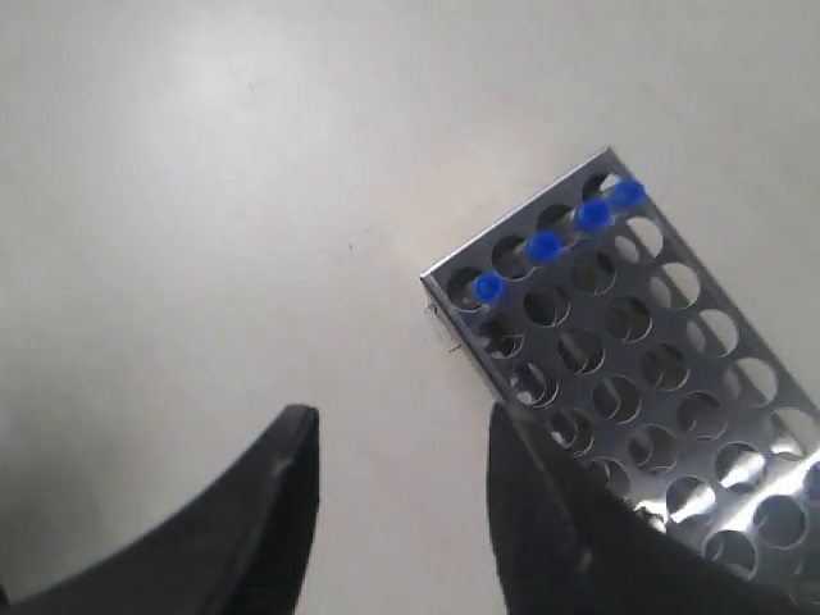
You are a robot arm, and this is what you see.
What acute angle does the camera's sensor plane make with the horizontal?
8 degrees.
